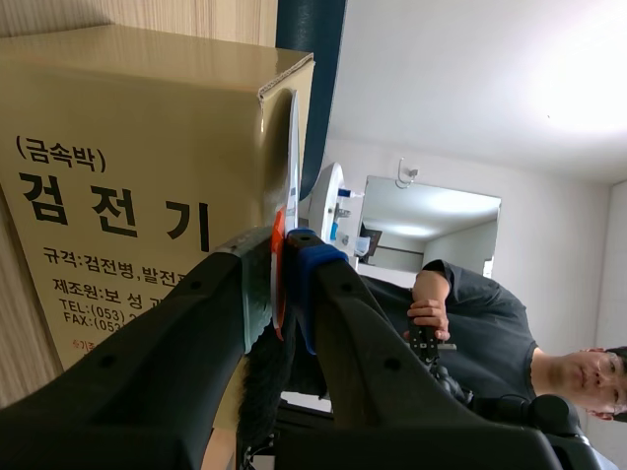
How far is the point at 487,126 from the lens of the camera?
6.882 ft

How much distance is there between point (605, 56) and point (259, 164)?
1.818m

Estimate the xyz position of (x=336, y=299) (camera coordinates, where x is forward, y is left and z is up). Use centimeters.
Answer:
(8.3, -0.5, -1.4)

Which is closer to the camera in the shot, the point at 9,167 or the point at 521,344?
the point at 9,167

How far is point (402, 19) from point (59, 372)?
1.611 m

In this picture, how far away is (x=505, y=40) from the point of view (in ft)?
4.729

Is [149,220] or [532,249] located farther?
[532,249]

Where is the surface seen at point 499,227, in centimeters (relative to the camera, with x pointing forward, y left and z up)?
(255.2, -124.5, 5.3)

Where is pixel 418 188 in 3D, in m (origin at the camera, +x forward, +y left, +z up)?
(2.706, -0.739, 0.327)

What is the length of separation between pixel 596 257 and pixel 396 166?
4.685ft

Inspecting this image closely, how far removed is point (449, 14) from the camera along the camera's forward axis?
137.5 centimetres

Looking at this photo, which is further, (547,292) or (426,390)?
(547,292)

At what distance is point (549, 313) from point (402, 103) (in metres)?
1.667

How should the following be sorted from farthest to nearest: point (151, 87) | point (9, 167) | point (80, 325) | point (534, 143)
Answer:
point (534, 143) > point (80, 325) > point (9, 167) > point (151, 87)

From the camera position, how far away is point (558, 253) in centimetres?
248.2

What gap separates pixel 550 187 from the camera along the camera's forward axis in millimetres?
2511

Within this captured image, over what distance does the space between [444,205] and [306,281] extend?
2.832 m

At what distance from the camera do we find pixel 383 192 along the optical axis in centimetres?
279.7

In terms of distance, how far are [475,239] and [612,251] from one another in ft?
2.703

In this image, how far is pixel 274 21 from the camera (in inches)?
18.47

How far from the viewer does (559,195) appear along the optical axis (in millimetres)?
2500

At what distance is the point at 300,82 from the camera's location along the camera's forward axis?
15.2 centimetres

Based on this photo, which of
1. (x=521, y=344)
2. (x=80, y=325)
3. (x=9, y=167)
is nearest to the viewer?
(x=9, y=167)
